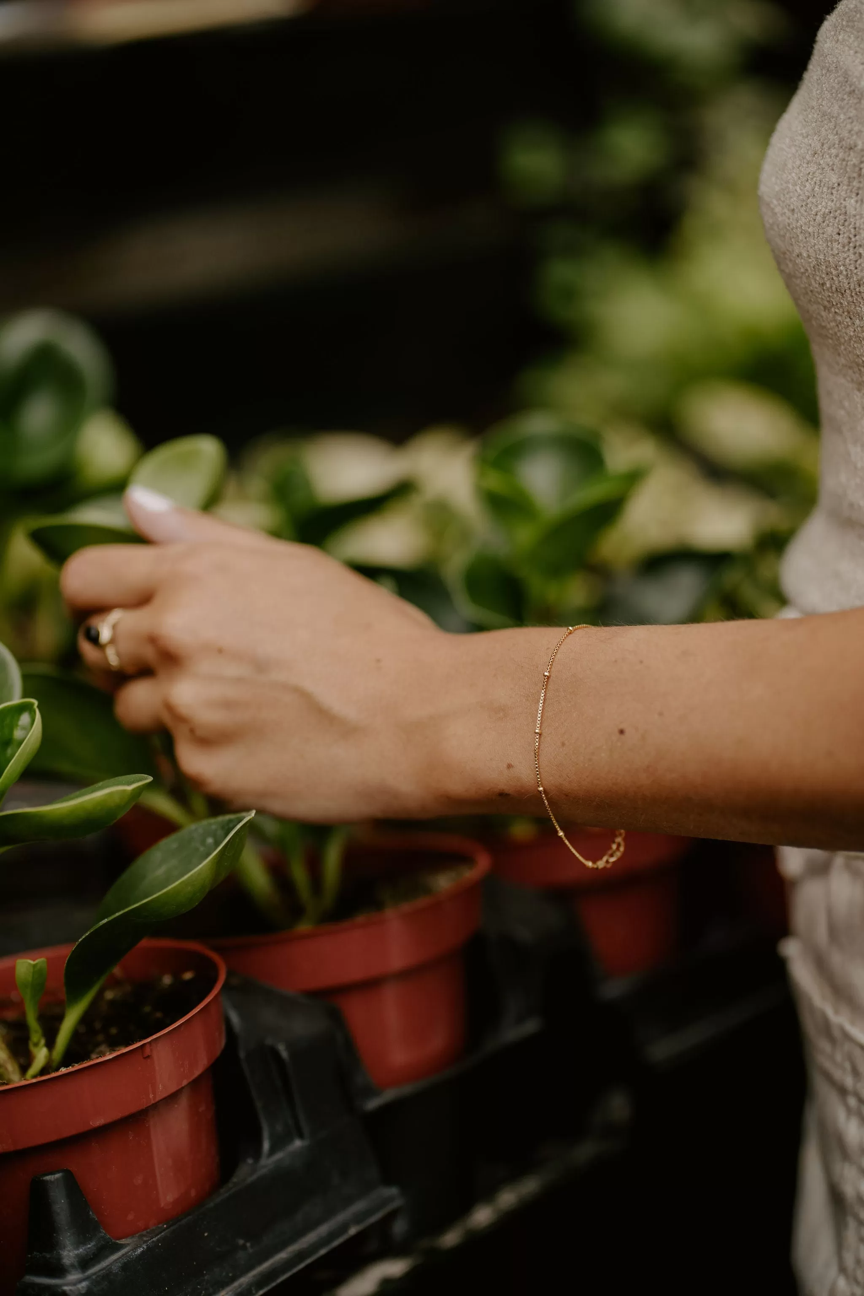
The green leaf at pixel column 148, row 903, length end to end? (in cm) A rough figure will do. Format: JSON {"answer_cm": 9}
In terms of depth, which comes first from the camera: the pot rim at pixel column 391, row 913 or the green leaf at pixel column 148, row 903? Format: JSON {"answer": "green leaf"}
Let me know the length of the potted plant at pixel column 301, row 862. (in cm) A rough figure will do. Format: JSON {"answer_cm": 23}
